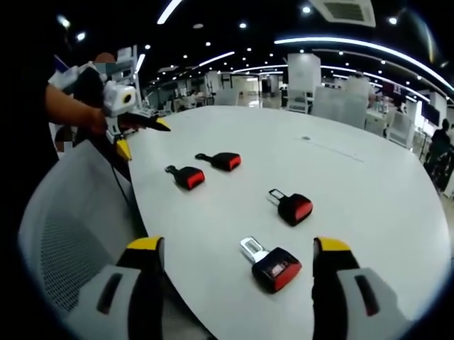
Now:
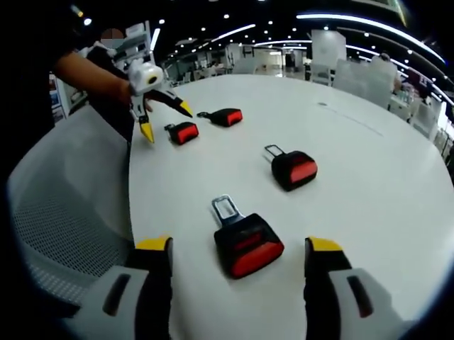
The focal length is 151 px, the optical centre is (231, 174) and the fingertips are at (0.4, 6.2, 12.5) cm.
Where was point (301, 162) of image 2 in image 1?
[302, 203]
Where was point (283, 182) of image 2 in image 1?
[289, 220]
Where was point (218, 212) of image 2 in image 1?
[248, 252]
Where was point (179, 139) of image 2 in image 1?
[188, 185]
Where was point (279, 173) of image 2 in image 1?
[284, 213]
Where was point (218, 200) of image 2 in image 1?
[245, 242]
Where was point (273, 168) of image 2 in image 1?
[279, 210]
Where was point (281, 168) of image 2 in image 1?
[285, 209]
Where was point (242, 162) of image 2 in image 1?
[251, 206]
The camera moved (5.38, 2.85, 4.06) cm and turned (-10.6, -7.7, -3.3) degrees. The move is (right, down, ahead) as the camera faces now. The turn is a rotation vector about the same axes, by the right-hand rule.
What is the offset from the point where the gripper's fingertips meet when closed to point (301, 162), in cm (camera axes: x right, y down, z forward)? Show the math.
Match in image 1: (302, 203)
Lens distortion: too large to triangulate
Depth ≈ 16.5 cm
Right of the camera ≈ 8.3 cm
Down from the camera ≈ -1.5 cm
From the fingertips = (right, down, depth) - fingertips = (8.3, -1.5, 16.5) - (0.4, 6.2, 12.5) = (7.9, -7.7, 4.0) cm
Would the fingertips close on that exact spot? no
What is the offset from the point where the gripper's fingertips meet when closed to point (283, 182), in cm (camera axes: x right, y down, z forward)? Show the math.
Match in image 1: (289, 220)
Lens distortion: too large to triangulate
Depth ≈ 17.2 cm
Right of the camera ≈ 6.1 cm
Down from the camera ≈ 0.9 cm
From the fingertips = (right, down, depth) - fingertips = (6.1, 0.9, 17.2) - (0.4, 6.2, 12.5) = (5.7, -5.3, 4.7) cm
Would the fingertips close on that exact spot? no
